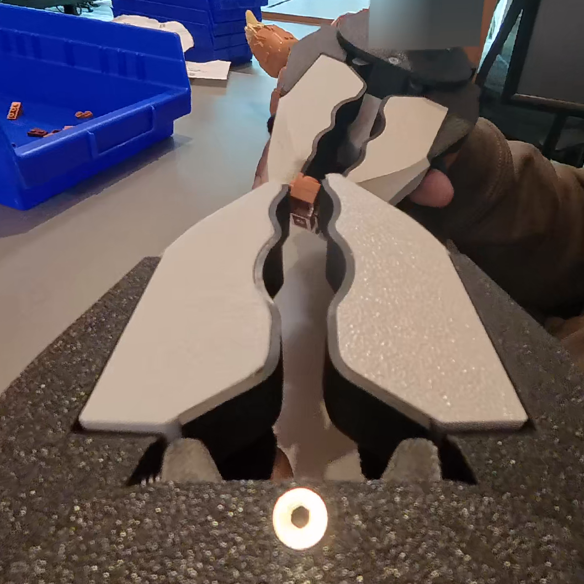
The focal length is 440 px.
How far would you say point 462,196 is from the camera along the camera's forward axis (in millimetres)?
317

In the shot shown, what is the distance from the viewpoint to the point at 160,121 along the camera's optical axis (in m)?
0.41

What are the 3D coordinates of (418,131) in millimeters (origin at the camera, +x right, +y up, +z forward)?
(54, 71, 178)

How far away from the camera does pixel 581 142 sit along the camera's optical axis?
3.917 ft

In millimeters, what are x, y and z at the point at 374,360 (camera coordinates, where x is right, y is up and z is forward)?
(14, -10, 75)

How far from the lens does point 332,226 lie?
102 millimetres

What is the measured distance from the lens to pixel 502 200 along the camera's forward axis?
0.32m

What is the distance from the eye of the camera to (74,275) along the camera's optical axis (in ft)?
0.92

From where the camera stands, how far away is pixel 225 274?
3.59 inches

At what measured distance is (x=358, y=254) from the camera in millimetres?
94

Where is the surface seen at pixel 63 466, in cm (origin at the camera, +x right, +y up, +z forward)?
(-3.0, -2.1, 6.4)

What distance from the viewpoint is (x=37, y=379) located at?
7.5 centimetres
